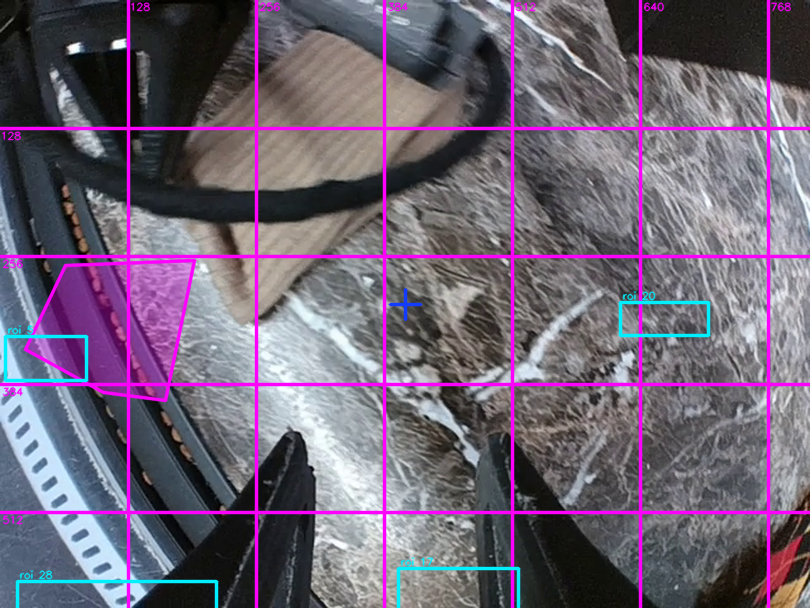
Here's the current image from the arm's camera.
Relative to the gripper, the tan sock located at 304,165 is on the left.
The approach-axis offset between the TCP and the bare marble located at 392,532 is 3.4 centimeters.
